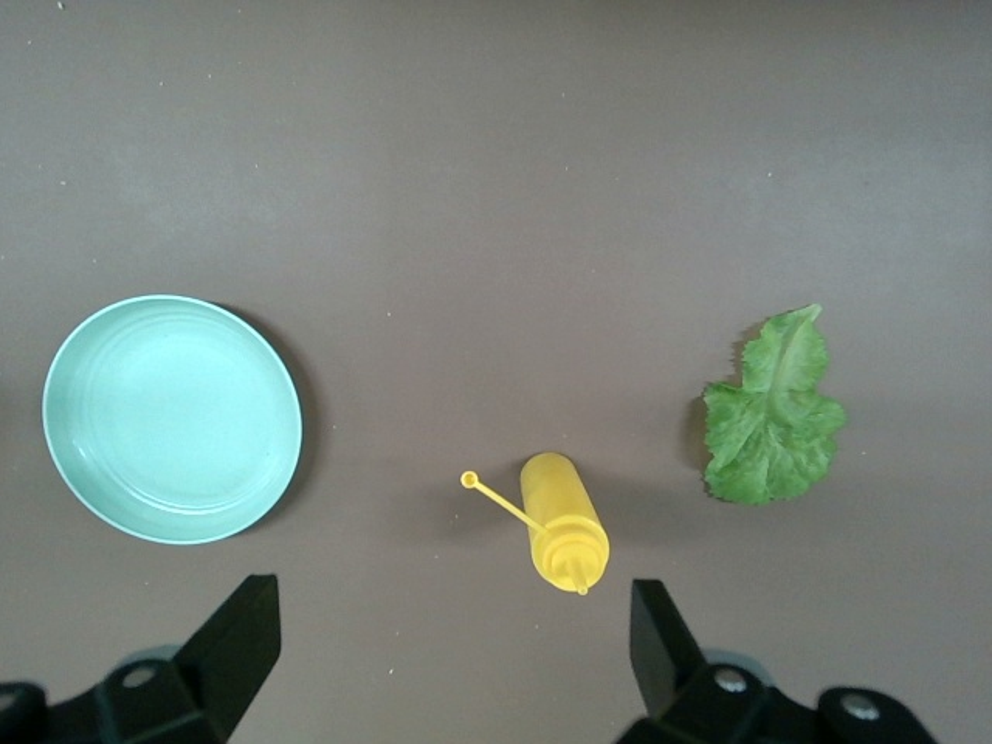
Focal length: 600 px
Operator: Taking image rows numbered from the top, is the row of the leaf minus the row of the yellow squeeze bottle near (569, 543) negative or positive? Format: JSON
Robot: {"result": "negative"}
Operator: To stack the leaf on top of the yellow squeeze bottle near (569, 543), which way across the picture must the leaf be moved, right or left? Format: JSON
Robot: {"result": "left"}
Operator: Which horizontal direction in the image must a gripper holding the yellow squeeze bottle near (569, 543) go to deliver it to the leaf, left or right? Format: JSON
Robot: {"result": "right"}
Operator: If this photo were flipped horizontally, which side would the mint-green plate near (171, 406) be on, right or left? Format: JSON
Robot: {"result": "right"}
